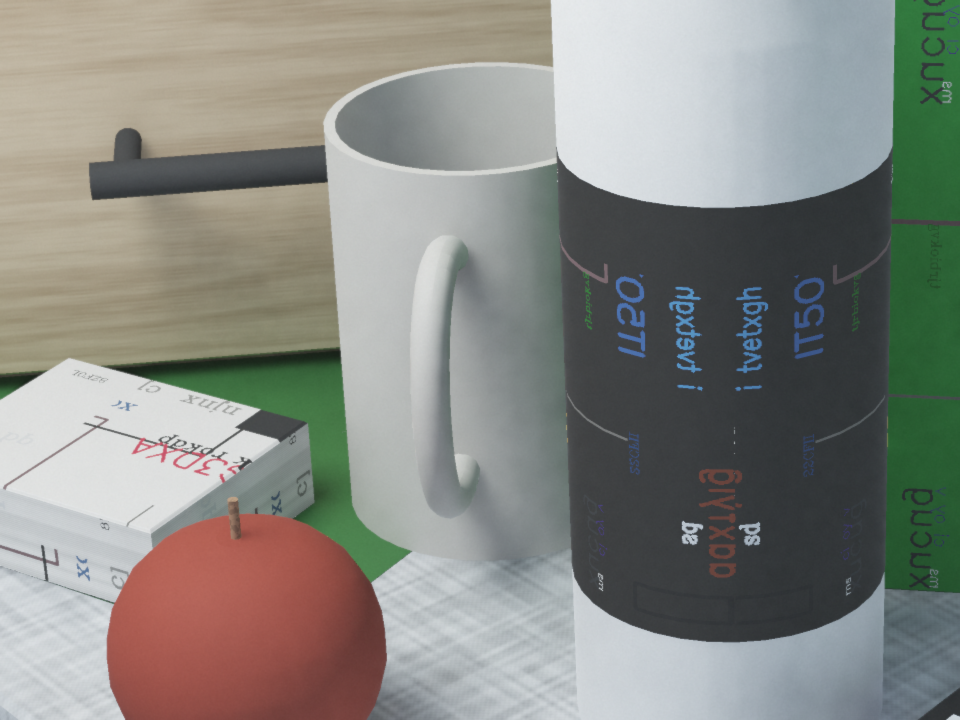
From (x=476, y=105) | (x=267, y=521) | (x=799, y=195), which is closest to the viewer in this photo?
(x=799, y=195)

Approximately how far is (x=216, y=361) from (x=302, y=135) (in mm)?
85

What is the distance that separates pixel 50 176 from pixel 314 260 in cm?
8.4

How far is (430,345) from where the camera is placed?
72.7cm

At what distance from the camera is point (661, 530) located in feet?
2.19

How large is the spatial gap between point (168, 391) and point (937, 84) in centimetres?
25.0

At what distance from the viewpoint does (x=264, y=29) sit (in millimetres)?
851

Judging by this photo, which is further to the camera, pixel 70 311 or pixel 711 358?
pixel 70 311

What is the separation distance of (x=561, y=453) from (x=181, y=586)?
5.67 inches

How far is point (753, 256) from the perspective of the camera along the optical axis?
631mm

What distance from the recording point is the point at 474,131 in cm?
82.0

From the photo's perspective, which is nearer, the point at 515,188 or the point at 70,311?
the point at 515,188

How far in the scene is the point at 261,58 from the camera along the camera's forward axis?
0.85 m

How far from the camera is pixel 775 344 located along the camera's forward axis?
641 millimetres

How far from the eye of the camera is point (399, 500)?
79.3 cm

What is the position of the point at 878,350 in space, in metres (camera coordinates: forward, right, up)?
(0.663, 0.091, 0.002)

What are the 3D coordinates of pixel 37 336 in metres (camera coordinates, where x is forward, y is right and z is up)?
(0.888, -0.135, 0.007)
